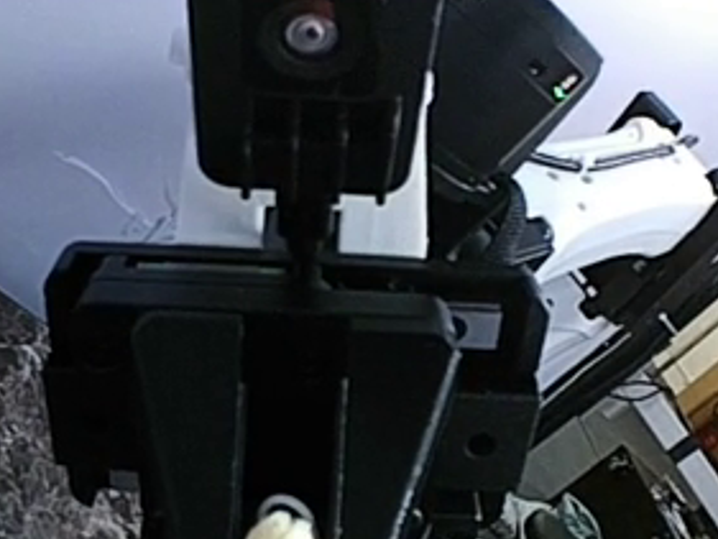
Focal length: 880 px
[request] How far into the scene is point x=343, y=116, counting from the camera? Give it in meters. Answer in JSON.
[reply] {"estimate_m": 0.140}
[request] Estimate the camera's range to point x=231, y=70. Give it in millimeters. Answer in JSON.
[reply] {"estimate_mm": 131}
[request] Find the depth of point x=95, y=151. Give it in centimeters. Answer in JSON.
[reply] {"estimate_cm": 67.9}
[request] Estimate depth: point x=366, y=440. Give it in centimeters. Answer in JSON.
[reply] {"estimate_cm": 14.2}
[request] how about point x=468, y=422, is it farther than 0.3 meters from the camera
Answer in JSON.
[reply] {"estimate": false}
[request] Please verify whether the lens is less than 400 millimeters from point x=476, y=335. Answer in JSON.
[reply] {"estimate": true}
